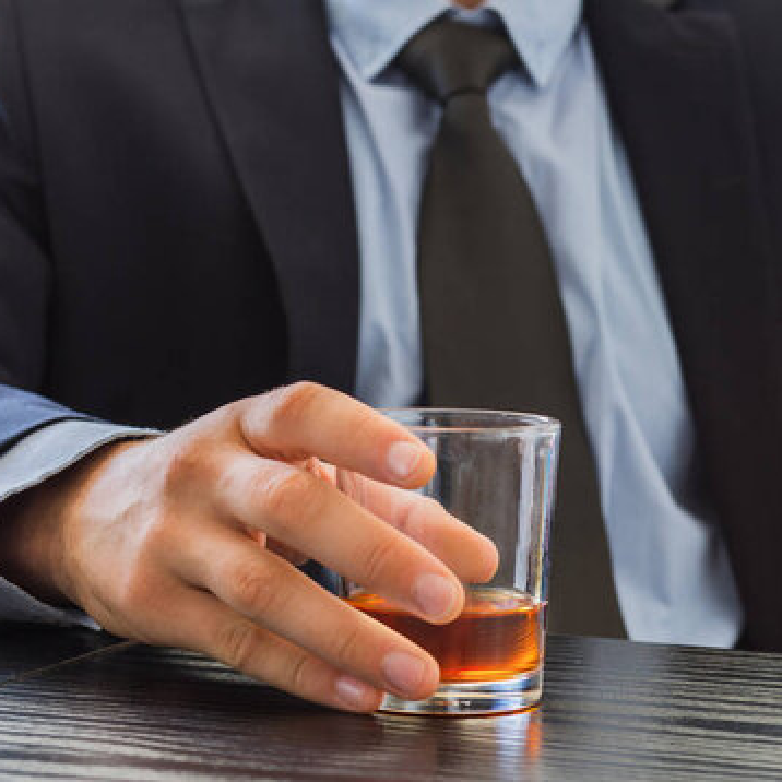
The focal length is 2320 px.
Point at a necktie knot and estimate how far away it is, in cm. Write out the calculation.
Location: (455, 57)
Endpoints: (396, 62), (516, 55)
Apparent size = sqrt((516 - 396)^2 + (62 - 55)^2) = 120 px
Physical size: about 5.6 cm
Distance from the camera = focal length * physical size / apparent size = 2320 * 5.6 / 120 = 108.3 cm
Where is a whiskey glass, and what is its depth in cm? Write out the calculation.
Location: (520, 534)
Endpoints: (472, 715), (494, 411)
Apparent size = sqrt((494 - 472)^2 + (715 - 411)^2) = 305 px
Physical size: about 8.1 cm
Distance from the camera = focal length * physical size / apparent size = 2320 * 8.1 / 305 = 61.6 cm
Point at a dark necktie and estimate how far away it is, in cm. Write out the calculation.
Location: (501, 302)
Endpoints: (431, 27), (593, 634)
Apparent size = sqrt((593 - 431)^2 + (634 - 27)^2) = 628 px
Physical size: about 28.3 cm
Distance from the camera = focal length * physical size / apparent size = 2320 * 28.3 / 628 = 104.5 cm
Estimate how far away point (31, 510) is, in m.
0.74
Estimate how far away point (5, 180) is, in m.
1.05
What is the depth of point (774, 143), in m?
1.13
